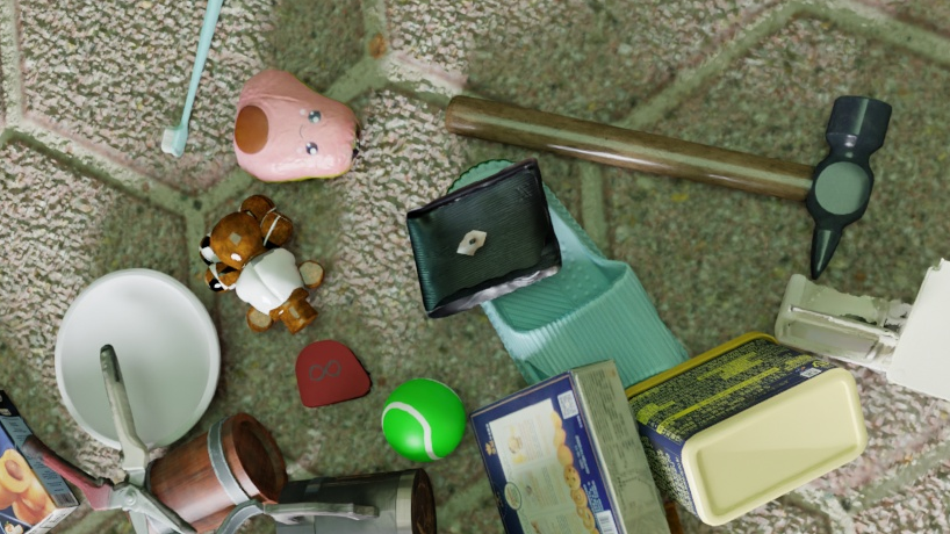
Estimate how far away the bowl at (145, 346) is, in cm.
88.8
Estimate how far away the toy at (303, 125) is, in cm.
85.4
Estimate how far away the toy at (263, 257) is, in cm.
85.9
